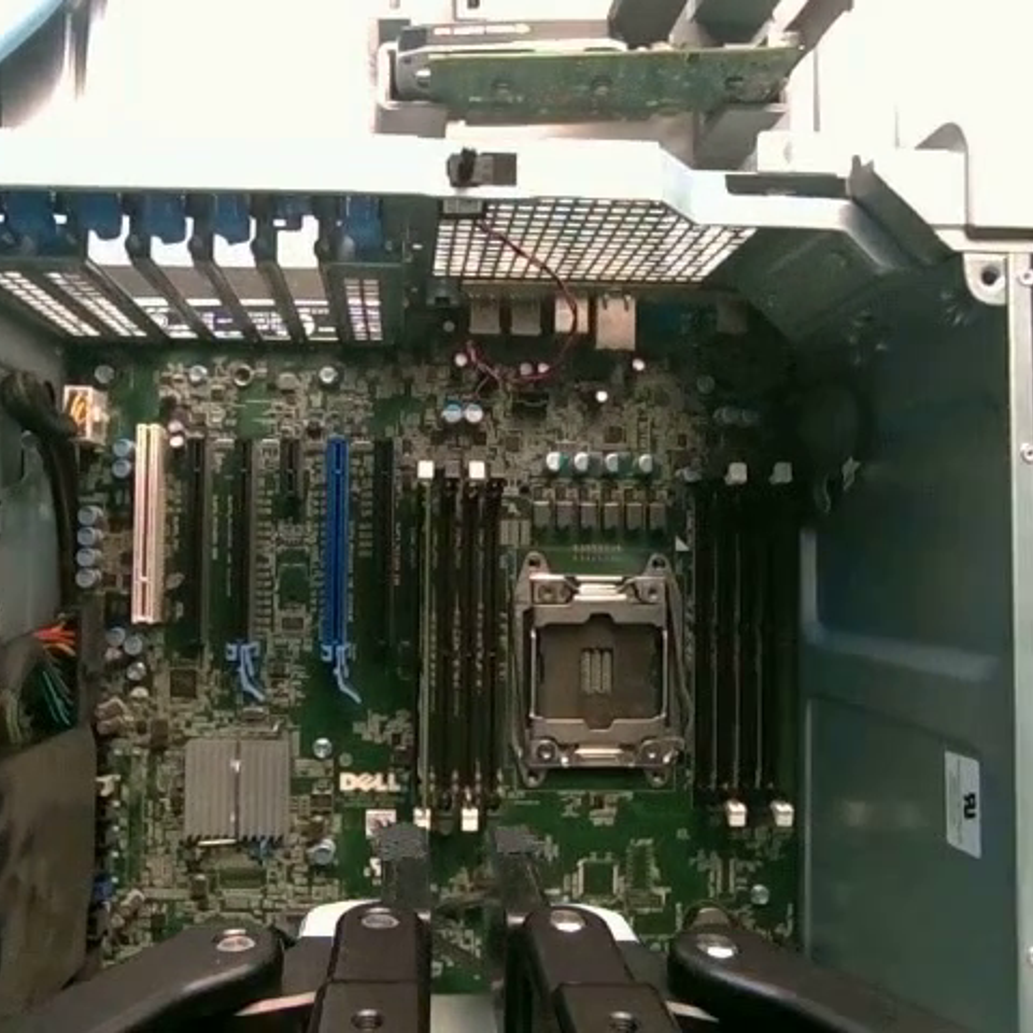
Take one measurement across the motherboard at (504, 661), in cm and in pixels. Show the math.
Physical size ≈ 30.1 cm
Endpoints: (106, 679), (775, 649)
Size in the image = √((775 - 106)² + (679 - 649)²) = 670 px
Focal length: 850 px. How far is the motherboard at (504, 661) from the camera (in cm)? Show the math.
Distance = focal length × physical size / size in the image = 850 × 30.1 / 670 = 38.2 cm
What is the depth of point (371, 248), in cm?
27.6
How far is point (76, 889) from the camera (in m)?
0.333
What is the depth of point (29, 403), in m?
0.320
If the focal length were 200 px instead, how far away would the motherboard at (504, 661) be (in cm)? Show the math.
Distance = focal length × physical size / size in the image = 200 × 30.1 / 670 = 9.0 cm
